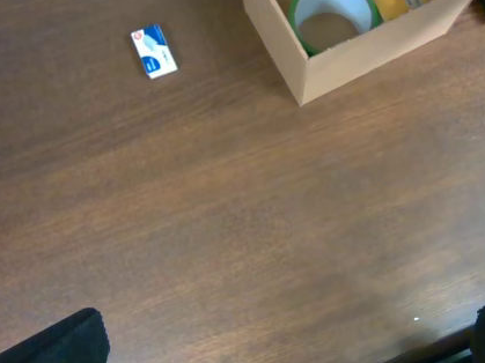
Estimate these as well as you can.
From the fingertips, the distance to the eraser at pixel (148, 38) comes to 16 inches.
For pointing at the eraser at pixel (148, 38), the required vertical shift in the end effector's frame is up.
